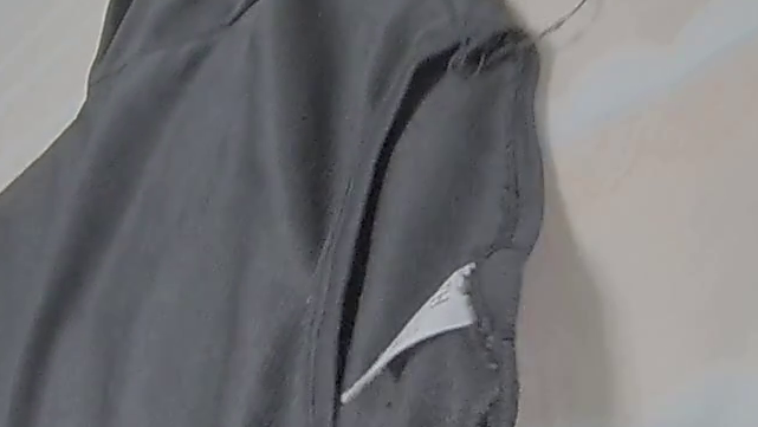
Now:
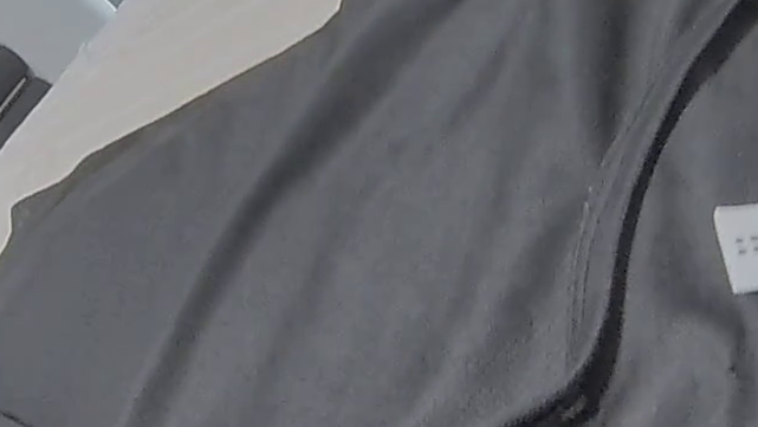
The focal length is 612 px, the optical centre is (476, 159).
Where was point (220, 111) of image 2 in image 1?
[1, 229]
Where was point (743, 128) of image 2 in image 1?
[426, 214]
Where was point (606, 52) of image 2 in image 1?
[310, 135]
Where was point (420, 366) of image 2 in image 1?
out of view
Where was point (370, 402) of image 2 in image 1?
out of view
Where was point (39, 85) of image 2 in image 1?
out of view
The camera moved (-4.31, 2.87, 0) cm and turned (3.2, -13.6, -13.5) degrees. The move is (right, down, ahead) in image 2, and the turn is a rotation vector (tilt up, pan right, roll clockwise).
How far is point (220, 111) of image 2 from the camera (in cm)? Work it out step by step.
In image 1: (1, 229)
Lens distortion: too large to triangulate
Depth by eye ≈ 32.9 cm
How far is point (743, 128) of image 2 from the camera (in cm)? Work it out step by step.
In image 1: (426, 214)
Lens distortion: too large to triangulate
Depth by eye ≈ 13.8 cm
